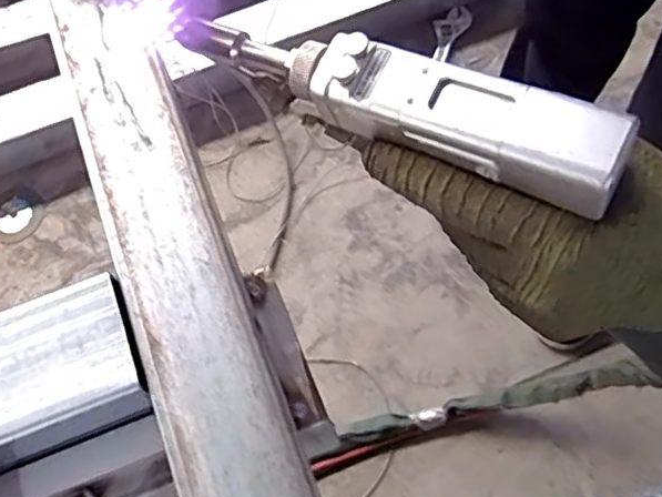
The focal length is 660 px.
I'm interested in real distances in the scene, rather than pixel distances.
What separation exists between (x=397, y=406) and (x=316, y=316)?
202 millimetres

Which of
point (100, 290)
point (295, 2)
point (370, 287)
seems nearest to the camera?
point (100, 290)

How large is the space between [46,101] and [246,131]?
37.0 cm

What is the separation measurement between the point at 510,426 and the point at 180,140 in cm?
86.2

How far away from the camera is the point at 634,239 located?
27.8 cm

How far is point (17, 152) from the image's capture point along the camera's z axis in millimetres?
1210

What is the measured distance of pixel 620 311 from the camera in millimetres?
306

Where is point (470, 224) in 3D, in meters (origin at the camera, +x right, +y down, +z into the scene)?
(0.061, -0.010, 0.287)

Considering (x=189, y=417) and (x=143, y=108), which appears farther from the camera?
(x=143, y=108)

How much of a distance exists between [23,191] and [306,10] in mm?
630

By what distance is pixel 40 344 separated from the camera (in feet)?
0.823

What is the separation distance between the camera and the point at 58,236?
3.891ft

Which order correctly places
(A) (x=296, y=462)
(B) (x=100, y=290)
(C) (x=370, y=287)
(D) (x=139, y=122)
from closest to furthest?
(A) (x=296, y=462) < (B) (x=100, y=290) < (D) (x=139, y=122) < (C) (x=370, y=287)

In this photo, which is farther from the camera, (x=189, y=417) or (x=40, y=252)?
(x=40, y=252)

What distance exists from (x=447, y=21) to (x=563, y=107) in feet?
3.656

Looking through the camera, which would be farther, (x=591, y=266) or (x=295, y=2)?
(x=295, y=2)

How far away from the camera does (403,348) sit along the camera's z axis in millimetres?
1079

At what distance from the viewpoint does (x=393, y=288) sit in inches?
43.92

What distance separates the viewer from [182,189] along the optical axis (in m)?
0.276

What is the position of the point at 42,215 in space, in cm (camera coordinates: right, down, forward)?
(-53.6, -6.1, 121.3)

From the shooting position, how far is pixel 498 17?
4.270 feet

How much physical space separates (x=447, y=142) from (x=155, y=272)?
0.131m

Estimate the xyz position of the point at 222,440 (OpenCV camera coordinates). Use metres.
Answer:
(-0.039, 0.070, 0.237)
